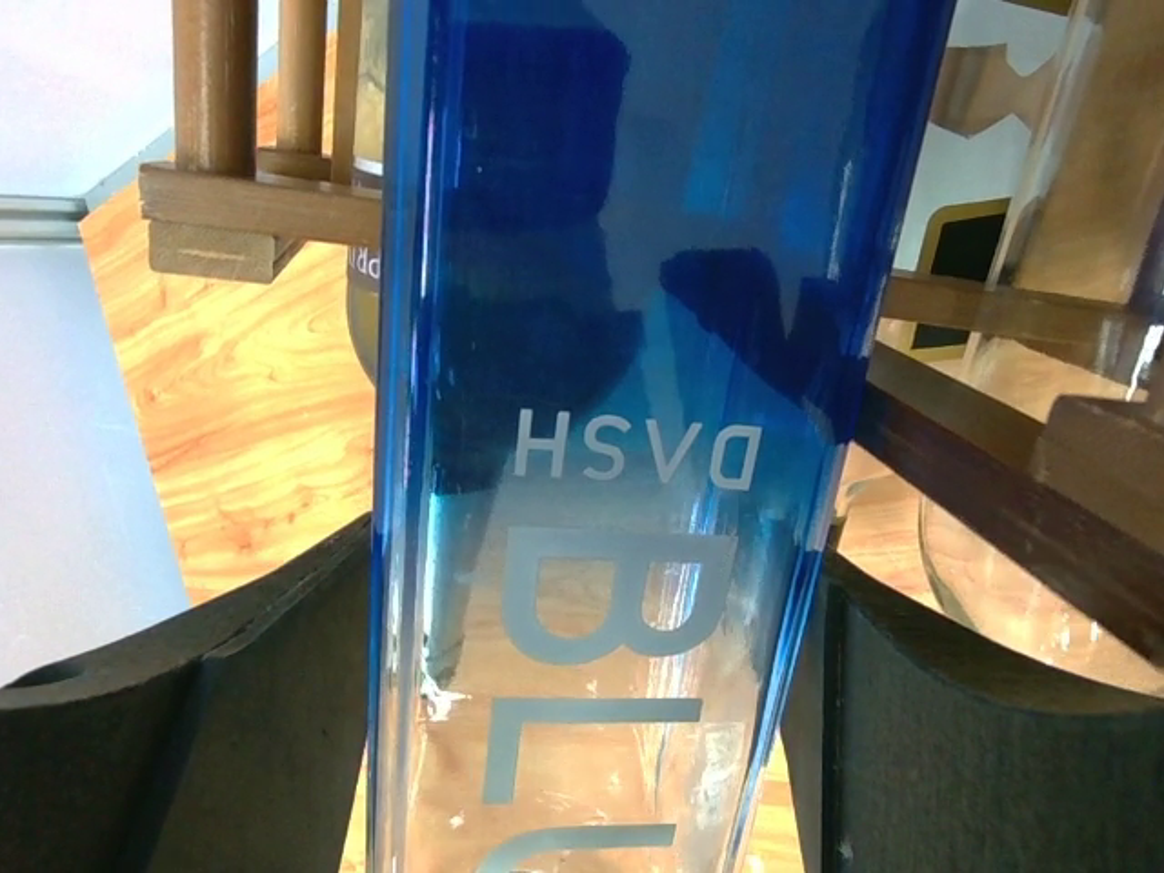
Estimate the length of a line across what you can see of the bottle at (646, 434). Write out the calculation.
Actual size ≈ 5.8 cm
Endpoints: (379, 425), (846, 442)
Apparent size = √((846 − 379)² + (442 − 425)²) = 467 px
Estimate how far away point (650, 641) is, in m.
0.107
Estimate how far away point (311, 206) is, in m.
0.138
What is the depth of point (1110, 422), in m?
0.069
